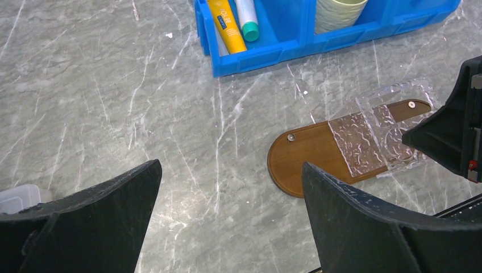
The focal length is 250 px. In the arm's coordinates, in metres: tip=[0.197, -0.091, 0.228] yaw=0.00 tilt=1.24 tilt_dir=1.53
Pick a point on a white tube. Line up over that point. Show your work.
White tube: pixel (250, 28)
Spot straight below the gripper: (220, 201)
Offset right in the image ~ 0.039 m
Offset up in the image ~ 0.280 m
Image right, in the arm's axes = (cos(yaw), sin(yaw)) = (cos(0.00), sin(0.00)) = (1.000, 0.000)
Image up, in the arm's axes = (-sin(yaw), cos(yaw)) = (0.000, 1.000)
Move = offset right * image right + offset up * image up = 0.039 * (1.000, 0.000) + 0.280 * (0.000, 1.000) = (0.039, 0.280) m
Target = tip + move = (0.197, -0.091) + (0.039, 0.280) = (0.236, 0.189) m
Distance to move = sqrt(0.039**2 + 0.280**2) = 0.283 m
Lined up to begin with (within 0.02 m)? 0.283 >= 0.02, so no
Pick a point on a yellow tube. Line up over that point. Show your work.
Yellow tube: pixel (235, 48)
Spot straight below the gripper: (220, 201)
Offset right in the image ~ 0.014 m
Offset up in the image ~ 0.243 m
Image right, in the arm's axes = (cos(yaw), sin(yaw)) = (cos(0.00), sin(0.00)) = (1.000, 0.000)
Image up, in the arm's axes = (-sin(yaw), cos(yaw)) = (0.000, 1.000)
Move = offset right * image right + offset up * image up = 0.014 * (1.000, 0.000) + 0.243 * (0.000, 1.000) = (0.014, 0.243) m
Target = tip + move = (0.197, -0.091) + (0.014, 0.243) = (0.211, 0.152) m
Distance to move = sqrt(0.014**2 + 0.243**2) = 0.243 m
Lined up to begin with (within 0.02 m)? 0.243 >= 0.02, so no
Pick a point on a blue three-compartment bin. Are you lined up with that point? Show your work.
Blue three-compartment bin: pixel (288, 41)
Spot straight below the gripper: (220, 201)
Offset right in the image ~ 0.096 m
Offset up in the image ~ 0.239 m
Image right, in the arm's axes = (cos(yaw), sin(yaw)) = (cos(0.00), sin(0.00)) = (1.000, 0.000)
Image up, in the arm's axes = (-sin(yaw), cos(yaw)) = (0.000, 1.000)
Move = offset right * image right + offset up * image up = 0.096 * (1.000, 0.000) + 0.239 * (0.000, 1.000) = (0.096, 0.239) m
Target = tip + move = (0.197, -0.091) + (0.096, 0.239) = (0.293, 0.148) m
Distance to move = sqrt(0.096**2 + 0.239**2) = 0.258 m
Lined up (within 0.02 m)? 0.258 >= 0.02, so no
